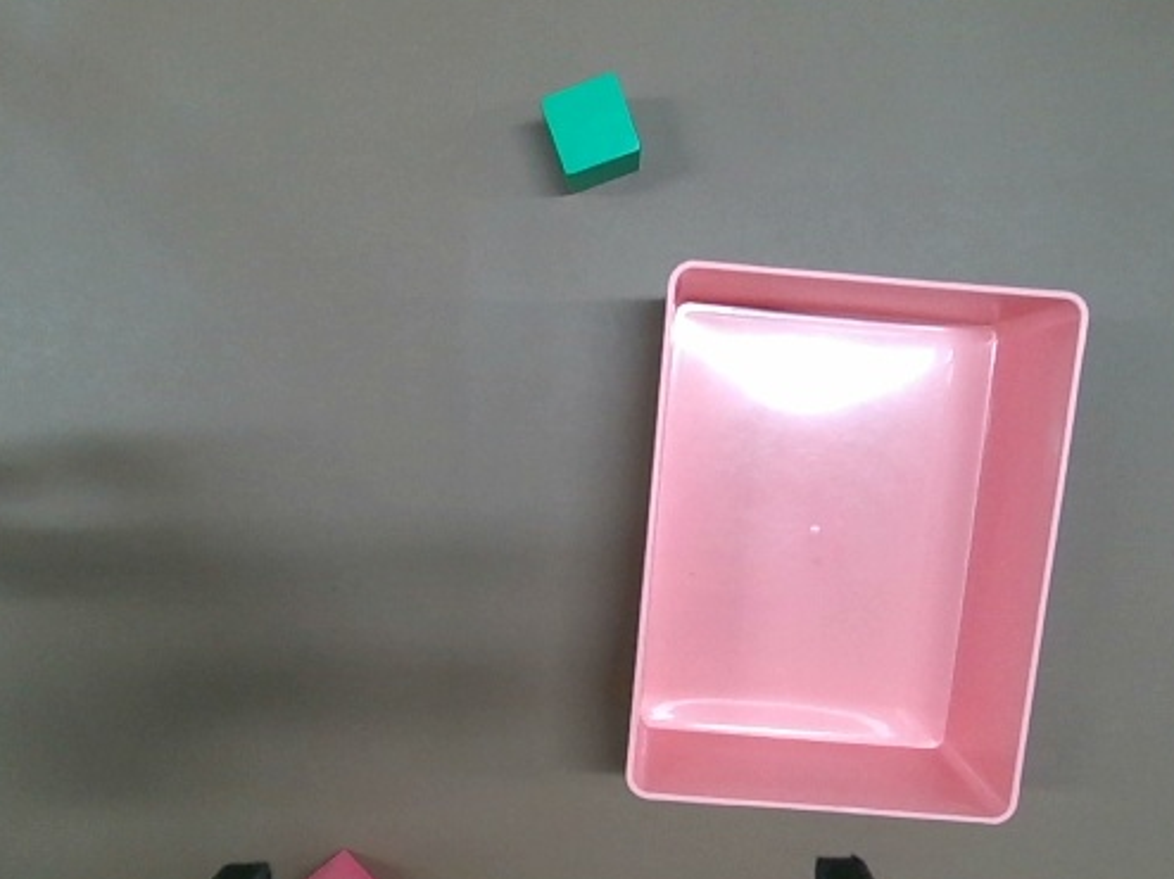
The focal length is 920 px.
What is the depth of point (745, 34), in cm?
59.9
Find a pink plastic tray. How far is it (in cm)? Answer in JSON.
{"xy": [863, 440], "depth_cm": 63.4}
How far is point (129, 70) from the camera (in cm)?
60.8
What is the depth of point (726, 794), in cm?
58.0
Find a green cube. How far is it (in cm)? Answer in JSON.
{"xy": [588, 117], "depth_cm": 56.2}
